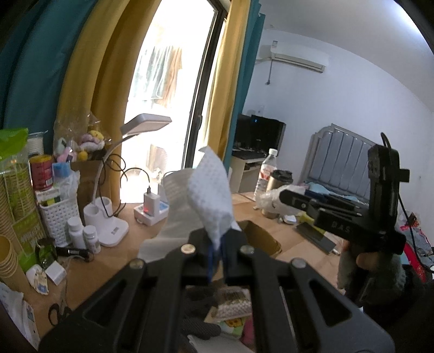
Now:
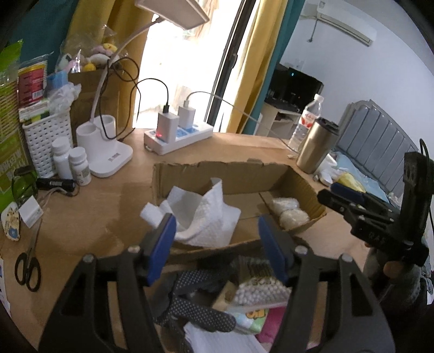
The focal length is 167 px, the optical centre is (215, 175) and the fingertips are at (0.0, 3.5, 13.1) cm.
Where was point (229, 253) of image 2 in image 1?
[211, 288]
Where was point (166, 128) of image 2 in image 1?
[151, 206]
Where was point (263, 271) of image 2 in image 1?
[234, 297]
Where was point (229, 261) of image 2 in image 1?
[212, 294]
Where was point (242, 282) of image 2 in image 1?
[220, 304]
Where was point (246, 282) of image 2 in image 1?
[223, 304]
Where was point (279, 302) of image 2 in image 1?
[248, 313]
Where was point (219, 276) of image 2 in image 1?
[205, 302]
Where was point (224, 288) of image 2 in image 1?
[210, 310]
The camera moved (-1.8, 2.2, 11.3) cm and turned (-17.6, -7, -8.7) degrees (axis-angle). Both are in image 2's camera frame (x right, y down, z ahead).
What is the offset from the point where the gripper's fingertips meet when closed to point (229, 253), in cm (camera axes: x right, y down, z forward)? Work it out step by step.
Match in image 1: (211, 288)
Lens distortion: too large to triangulate
Depth by eye: about 19.2 cm
Right of the camera: about 1.7 cm
Down from the camera: about 9.7 cm
Offset = (right, down, depth) - fingertips = (1.7, 9.7, 19.2) - (0.0, 3.5, 13.1) = (1.7, 6.2, 6.1) cm
Would closing now pinch that exact spot? no
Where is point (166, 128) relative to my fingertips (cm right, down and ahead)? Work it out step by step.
Match in image 1: (151, 206)
Lens distortion: too large to triangulate
Depth by eye: about 31.7 cm
Right of the camera: about -10.0 cm
Down from the camera: about -9.4 cm
Offset = (right, down, depth) - fingertips = (-10.0, -9.4, 31.7) - (0.0, 3.5, 13.1) = (-10.0, -12.9, 18.6) cm
Would closing now pinch that exact spot? no
